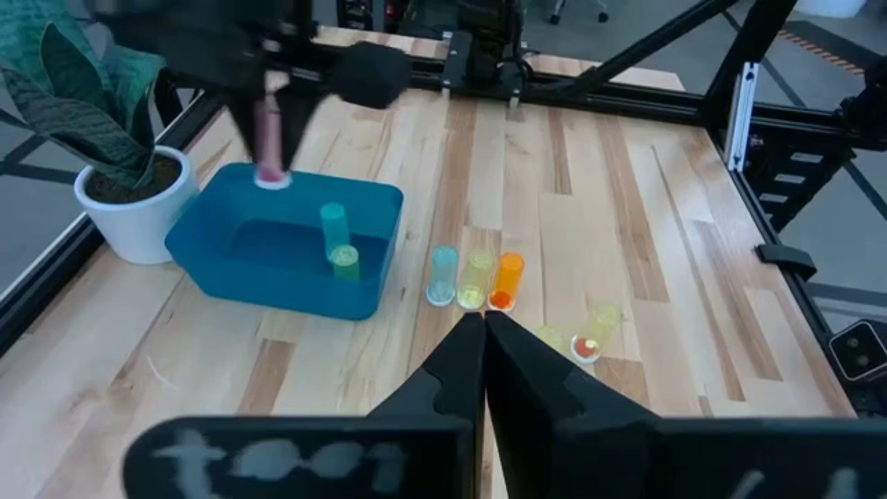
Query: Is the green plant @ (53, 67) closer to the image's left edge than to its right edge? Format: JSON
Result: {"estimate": "yes"}
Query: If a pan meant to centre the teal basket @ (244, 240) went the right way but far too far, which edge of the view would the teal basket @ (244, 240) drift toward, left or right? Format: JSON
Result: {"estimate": "right"}
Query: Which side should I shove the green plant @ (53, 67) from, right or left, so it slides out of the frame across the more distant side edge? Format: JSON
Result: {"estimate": "left"}
